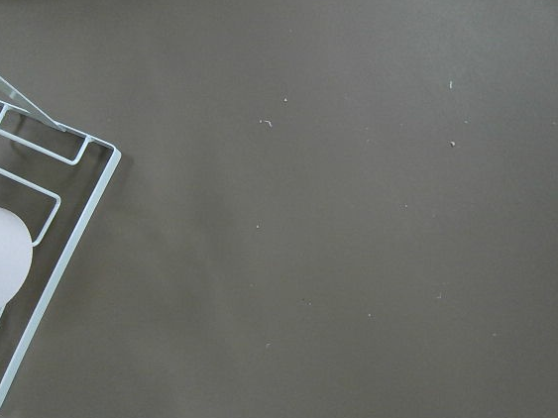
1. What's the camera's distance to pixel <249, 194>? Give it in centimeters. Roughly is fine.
39 centimeters
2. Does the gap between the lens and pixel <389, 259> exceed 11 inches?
yes
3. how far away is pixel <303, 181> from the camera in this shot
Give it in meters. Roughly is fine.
0.39 meters
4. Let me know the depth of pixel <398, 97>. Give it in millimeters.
409 millimeters
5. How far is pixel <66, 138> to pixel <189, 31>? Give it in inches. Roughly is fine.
6 inches
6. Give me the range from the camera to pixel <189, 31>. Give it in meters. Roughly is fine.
0.42 meters
